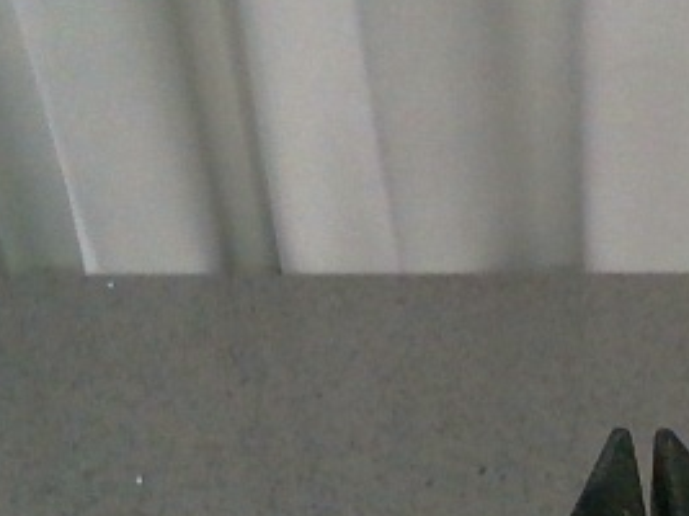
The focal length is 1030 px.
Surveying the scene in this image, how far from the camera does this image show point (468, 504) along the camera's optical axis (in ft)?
1.57

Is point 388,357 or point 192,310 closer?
point 388,357

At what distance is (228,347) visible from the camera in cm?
61.2

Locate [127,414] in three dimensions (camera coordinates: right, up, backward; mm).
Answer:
(-111, -82, -569)

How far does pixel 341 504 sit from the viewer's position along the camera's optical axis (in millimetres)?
490

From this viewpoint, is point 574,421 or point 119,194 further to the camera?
point 119,194

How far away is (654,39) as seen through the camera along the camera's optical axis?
0.54 meters

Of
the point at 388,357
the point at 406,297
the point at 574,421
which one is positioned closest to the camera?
the point at 574,421

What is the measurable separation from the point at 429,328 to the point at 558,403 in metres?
0.10

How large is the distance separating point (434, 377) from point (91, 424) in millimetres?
180

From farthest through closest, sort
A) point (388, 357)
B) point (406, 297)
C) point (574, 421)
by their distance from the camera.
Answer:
point (406, 297), point (388, 357), point (574, 421)

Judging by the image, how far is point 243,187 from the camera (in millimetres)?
684

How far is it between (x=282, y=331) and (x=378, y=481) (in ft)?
0.47

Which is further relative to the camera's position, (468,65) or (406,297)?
(406,297)

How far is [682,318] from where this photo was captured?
0.58 meters

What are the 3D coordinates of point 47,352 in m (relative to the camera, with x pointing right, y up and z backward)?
(-0.166, -0.053, -0.628)

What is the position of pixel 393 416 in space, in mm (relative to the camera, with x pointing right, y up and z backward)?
(27, -82, -541)

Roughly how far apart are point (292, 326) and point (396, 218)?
0.295ft

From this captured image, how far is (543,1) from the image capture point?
0.57 meters

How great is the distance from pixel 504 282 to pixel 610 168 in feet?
0.32

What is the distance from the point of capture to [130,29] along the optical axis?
59.7 centimetres

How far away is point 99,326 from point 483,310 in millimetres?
229

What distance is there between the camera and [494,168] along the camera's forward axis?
631 mm
